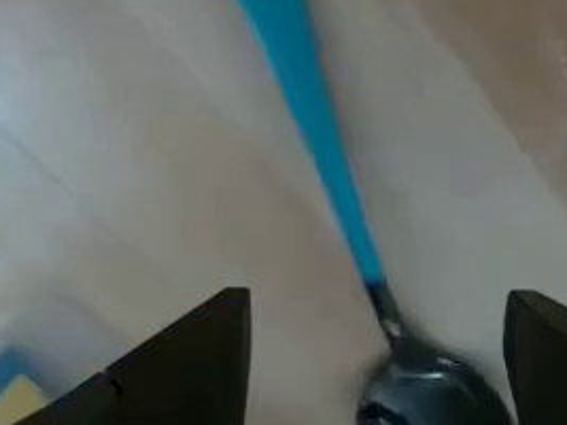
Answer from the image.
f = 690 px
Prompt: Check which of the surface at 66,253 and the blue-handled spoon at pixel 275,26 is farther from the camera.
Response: surface at 66,253

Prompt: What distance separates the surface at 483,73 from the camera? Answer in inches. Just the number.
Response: 5.0

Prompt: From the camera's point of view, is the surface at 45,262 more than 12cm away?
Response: yes

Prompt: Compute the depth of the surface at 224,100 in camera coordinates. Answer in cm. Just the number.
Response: 14.2

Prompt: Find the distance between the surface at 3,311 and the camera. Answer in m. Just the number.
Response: 0.193

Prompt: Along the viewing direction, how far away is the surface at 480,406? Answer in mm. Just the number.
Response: 168

